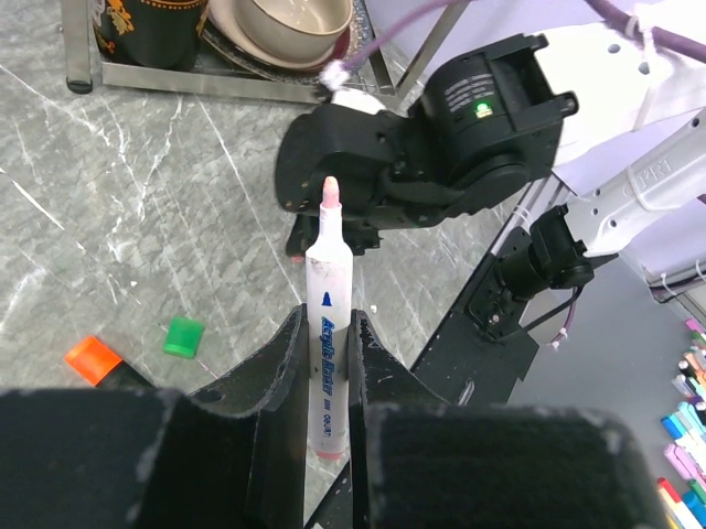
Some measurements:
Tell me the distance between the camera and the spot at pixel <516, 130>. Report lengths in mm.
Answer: 227 mm or so.
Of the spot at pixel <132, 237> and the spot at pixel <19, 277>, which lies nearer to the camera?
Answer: The spot at pixel <19, 277> is closer to the camera.
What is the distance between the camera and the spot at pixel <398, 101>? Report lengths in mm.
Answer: Depth: 619 mm.
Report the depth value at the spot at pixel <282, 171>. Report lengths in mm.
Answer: 267 mm from the camera.
